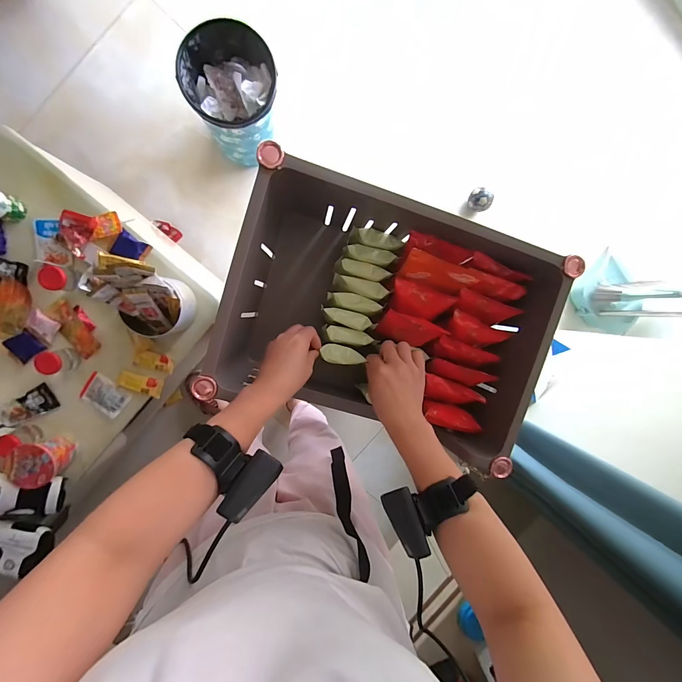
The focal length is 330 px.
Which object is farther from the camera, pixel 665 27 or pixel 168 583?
pixel 665 27

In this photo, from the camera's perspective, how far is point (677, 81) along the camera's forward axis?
1192 millimetres

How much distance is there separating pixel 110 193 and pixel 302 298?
0.82 metres

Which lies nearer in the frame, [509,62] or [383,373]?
[383,373]

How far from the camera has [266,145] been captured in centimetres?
35.9

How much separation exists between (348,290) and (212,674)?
41.3 centimetres

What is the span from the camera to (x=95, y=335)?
2.432 ft

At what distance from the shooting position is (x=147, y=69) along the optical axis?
100.6cm

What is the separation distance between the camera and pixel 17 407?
2.444 feet

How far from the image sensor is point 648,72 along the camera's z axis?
1.23 m

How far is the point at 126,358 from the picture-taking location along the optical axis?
30.61 inches

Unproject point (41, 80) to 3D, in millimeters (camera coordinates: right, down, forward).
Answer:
(-956, -831, 1041)

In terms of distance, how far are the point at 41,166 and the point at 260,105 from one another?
508mm

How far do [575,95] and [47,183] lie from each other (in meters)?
1.88

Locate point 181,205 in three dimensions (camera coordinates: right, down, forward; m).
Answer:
(-0.552, -0.470, 1.129)

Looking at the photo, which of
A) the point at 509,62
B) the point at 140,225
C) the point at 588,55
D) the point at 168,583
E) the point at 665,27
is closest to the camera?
the point at 168,583

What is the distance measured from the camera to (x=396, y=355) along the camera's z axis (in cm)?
42.6

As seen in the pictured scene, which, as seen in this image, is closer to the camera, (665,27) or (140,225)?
(140,225)

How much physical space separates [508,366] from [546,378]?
2.435 ft

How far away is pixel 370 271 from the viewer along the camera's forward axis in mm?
481

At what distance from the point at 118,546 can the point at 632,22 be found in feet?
6.68

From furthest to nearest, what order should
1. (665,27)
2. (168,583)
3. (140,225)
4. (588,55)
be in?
(588,55), (665,27), (140,225), (168,583)

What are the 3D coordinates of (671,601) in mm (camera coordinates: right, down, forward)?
(502, 395, 496)
